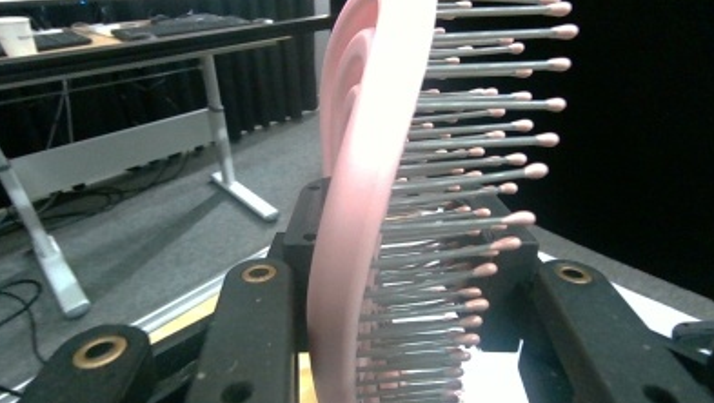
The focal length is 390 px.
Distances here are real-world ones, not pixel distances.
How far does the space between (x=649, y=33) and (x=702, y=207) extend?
0.398 meters

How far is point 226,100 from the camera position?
219.7cm

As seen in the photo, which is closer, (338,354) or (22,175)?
(338,354)

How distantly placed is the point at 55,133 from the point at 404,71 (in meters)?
1.902

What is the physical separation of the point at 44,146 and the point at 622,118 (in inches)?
76.67

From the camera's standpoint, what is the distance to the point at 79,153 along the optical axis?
4.554 feet

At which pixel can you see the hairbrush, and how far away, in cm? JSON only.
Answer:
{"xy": [362, 206], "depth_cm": 6.0}

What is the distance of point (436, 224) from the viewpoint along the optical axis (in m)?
0.077

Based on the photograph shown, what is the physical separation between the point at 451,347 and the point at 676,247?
1136mm

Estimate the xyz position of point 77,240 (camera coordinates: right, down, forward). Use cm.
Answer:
(-110.9, 15.5, 154.2)

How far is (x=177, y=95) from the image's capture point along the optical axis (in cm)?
183.4

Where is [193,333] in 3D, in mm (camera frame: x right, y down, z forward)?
(-28, 23, 68)

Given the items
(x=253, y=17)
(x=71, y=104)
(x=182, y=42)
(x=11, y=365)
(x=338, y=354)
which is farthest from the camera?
(x=253, y=17)

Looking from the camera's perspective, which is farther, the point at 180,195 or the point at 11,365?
the point at 180,195

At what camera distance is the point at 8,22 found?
2.856 ft

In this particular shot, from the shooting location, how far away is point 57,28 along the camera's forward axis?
130.1cm

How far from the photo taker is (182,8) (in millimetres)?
1624

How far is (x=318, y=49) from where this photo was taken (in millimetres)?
2499
